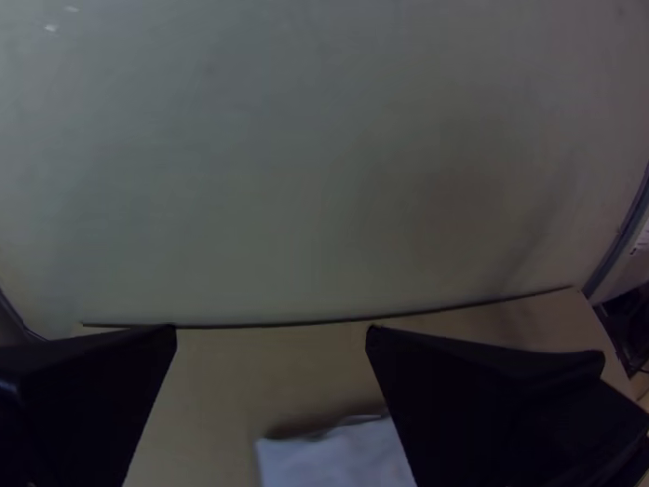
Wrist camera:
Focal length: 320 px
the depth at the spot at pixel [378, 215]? 0.445 m
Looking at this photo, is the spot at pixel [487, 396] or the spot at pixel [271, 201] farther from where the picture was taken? The spot at pixel [271, 201]
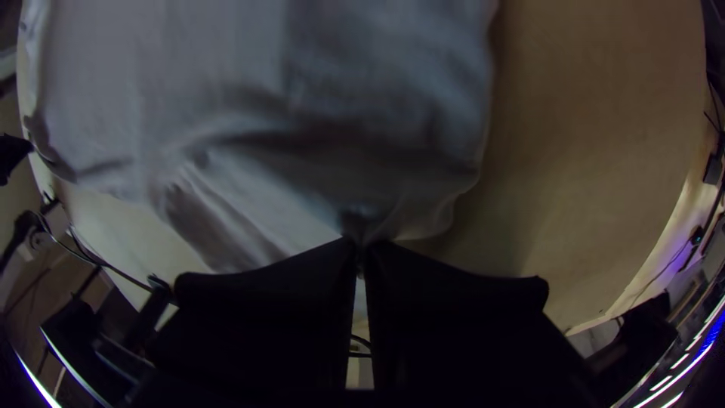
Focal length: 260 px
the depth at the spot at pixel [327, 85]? 0.101 m
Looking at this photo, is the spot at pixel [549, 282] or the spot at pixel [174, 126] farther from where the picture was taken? The spot at pixel [549, 282]
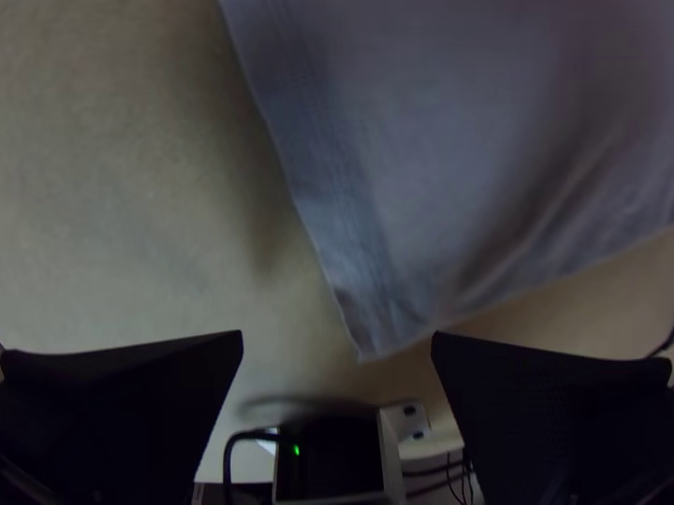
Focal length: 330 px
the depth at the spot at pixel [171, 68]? 0.081 m
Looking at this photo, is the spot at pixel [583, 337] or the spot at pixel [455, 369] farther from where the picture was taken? The spot at pixel [583, 337]
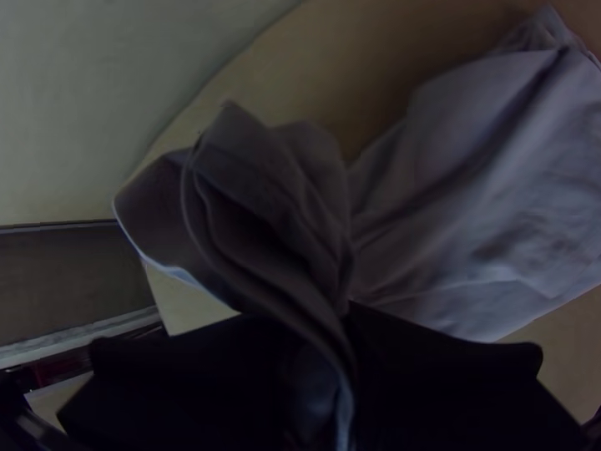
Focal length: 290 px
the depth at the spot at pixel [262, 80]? 0.296 m
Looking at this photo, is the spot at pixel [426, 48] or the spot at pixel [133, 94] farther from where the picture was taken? The spot at pixel [133, 94]
